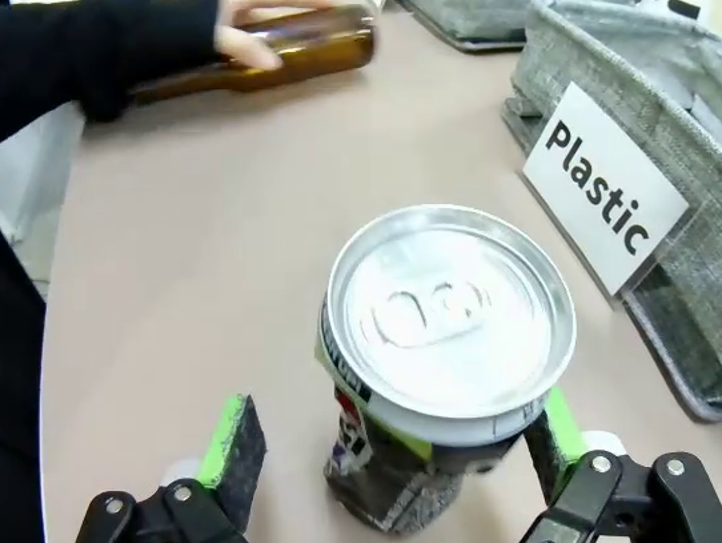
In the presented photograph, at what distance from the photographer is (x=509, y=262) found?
0.344 ft

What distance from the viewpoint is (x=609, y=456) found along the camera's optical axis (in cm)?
9.4

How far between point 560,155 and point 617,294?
0.299 feet

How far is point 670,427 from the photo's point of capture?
8.03 inches

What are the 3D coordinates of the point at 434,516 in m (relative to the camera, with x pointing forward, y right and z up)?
(0.177, 0.030, -0.099)

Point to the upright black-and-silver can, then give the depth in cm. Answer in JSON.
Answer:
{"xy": [444, 342], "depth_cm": 9.5}

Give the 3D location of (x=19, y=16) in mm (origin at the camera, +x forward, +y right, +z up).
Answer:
(269, -266, 195)

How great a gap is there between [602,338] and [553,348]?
0.559ft

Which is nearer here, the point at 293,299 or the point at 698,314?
the point at 698,314

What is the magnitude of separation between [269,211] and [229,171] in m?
0.051

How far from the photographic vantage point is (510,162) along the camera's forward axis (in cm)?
32.2

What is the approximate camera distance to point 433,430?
0.287ft

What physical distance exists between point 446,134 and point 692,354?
22.4 centimetres

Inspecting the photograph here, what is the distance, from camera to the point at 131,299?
256 mm

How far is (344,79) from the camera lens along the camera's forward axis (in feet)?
1.271

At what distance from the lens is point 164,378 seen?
0.227 m

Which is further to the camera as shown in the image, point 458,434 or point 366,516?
point 366,516

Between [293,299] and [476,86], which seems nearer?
[293,299]
